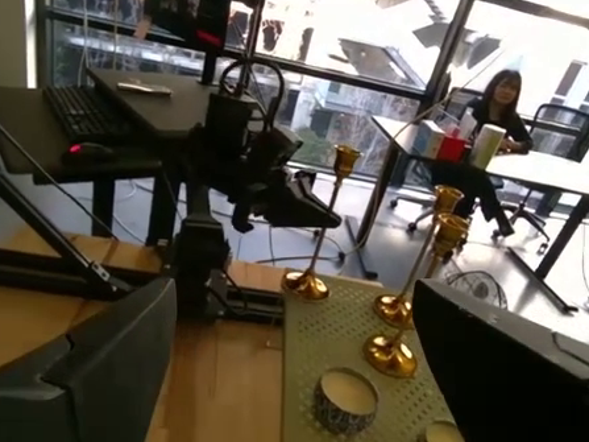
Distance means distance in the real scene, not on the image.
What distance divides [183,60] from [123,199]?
1488mm

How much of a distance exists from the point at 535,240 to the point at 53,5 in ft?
14.53

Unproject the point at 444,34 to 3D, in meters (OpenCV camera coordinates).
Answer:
(1.275, -1.590, 3.741)

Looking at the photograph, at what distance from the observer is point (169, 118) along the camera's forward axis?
1.16 meters

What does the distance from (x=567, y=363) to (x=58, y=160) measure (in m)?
1.08

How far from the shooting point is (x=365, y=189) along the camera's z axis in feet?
12.91

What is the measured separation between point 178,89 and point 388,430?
131.6 cm

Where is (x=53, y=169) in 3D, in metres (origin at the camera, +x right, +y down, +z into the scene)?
(-0.547, -0.116, 0.924)

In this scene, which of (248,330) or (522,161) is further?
(522,161)

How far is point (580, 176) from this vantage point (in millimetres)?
2891

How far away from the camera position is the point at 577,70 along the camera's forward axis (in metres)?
3.92

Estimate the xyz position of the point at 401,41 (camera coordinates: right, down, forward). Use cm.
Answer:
(90.9, -154.3, 374.3)

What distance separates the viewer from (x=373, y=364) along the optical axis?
51.3 cm

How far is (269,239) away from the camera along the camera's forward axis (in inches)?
110.73

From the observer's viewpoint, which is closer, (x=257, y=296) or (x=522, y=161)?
(x=257, y=296)

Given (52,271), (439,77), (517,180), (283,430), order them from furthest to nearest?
(439,77) > (517,180) > (52,271) > (283,430)

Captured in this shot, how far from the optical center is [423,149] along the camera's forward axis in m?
2.39

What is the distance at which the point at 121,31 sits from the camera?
130.14 inches

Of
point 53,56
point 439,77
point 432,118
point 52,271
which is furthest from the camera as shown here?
point 439,77

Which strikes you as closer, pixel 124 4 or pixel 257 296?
pixel 257 296

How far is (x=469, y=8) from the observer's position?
3.60 m

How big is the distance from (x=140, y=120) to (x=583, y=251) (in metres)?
4.02

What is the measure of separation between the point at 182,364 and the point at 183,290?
0.413 feet
